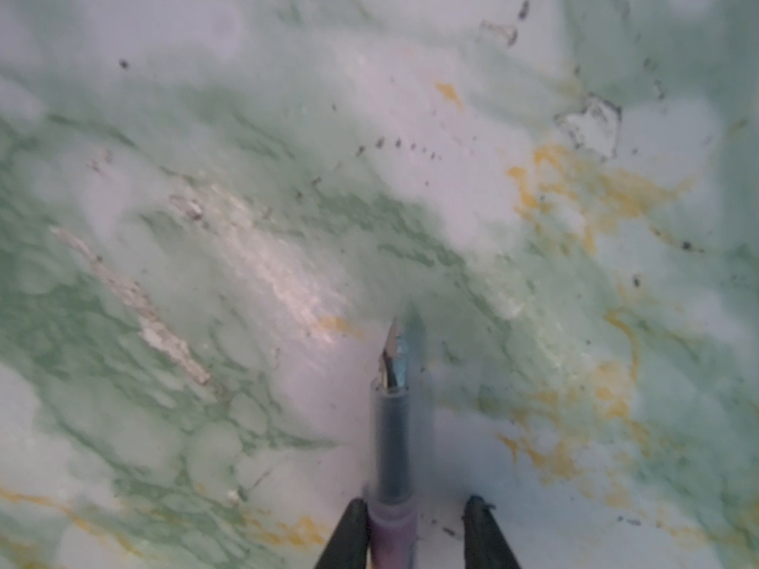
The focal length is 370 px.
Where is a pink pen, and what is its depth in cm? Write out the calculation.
Pixel: (389, 499)
Opposite edges: (369, 486), (412, 484)
Size in pixels = √((412 - 369)² + (486 - 484)²) = 43 px
Physical size ≈ 1.1 cm
Depth = focal length · physical size / size in pixels = 370 · 1.1 / 43 = 9.5 cm
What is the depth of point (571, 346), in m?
0.08
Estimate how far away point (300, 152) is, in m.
0.07
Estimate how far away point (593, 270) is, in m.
0.08
